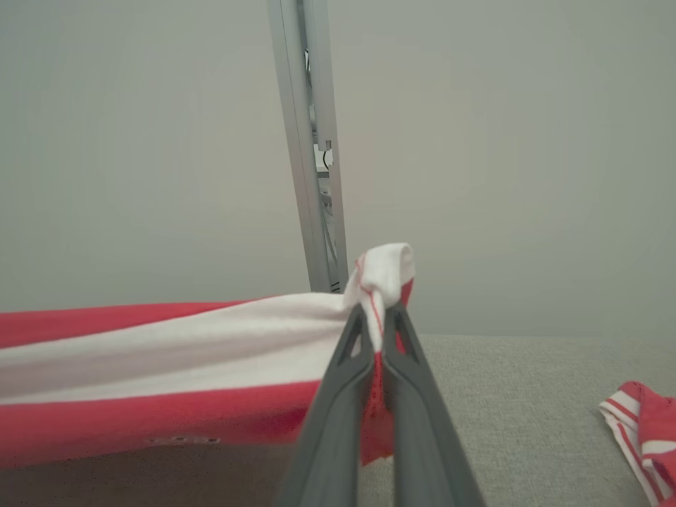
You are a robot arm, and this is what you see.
A string stretched from the point at column 624, row 197 to the point at column 420, row 163 would measure 30.5 centimeters.
The point at column 652, row 284 sits 50.7 centimeters from the camera.
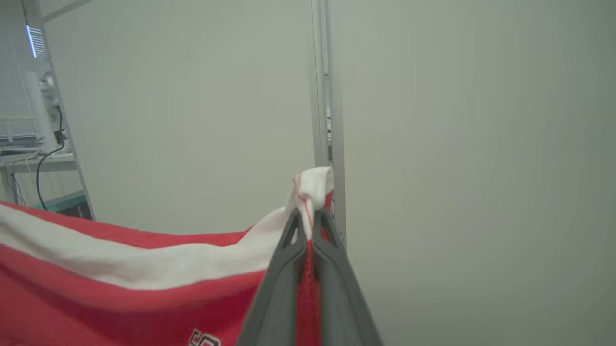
A string stretched from the point at column 445, row 148 to the point at column 532, row 242 would measure 28.3 centimeters.
The point at column 411, row 328 sits 65.0 centimeters from the camera.
